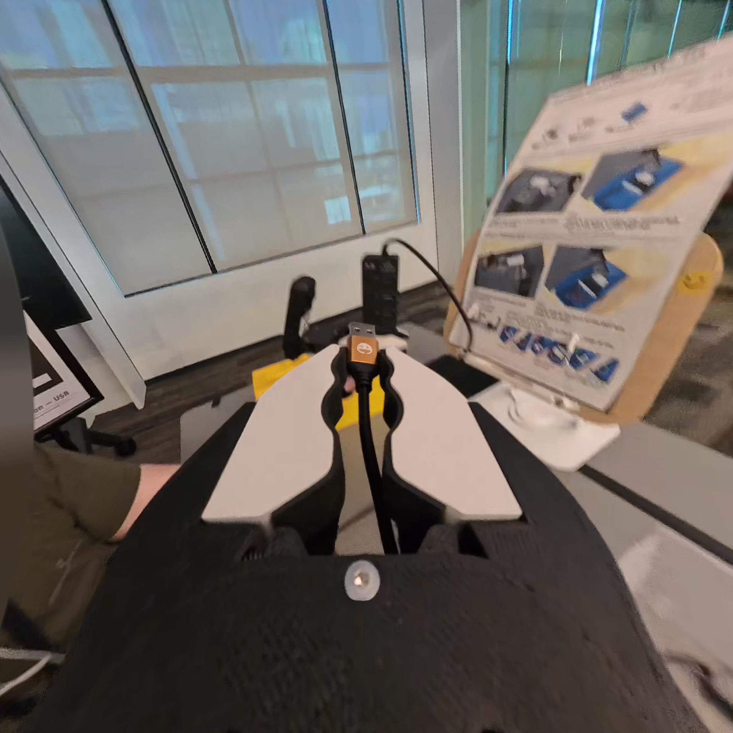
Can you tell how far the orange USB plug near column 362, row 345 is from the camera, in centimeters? 13.4
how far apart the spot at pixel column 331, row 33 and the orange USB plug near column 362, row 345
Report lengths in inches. 144.8
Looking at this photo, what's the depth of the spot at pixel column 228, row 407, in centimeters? 80.9
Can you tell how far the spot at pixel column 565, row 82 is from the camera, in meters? 3.875
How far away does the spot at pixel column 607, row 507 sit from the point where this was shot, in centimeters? 42.1
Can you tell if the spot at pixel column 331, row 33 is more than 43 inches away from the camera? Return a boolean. True
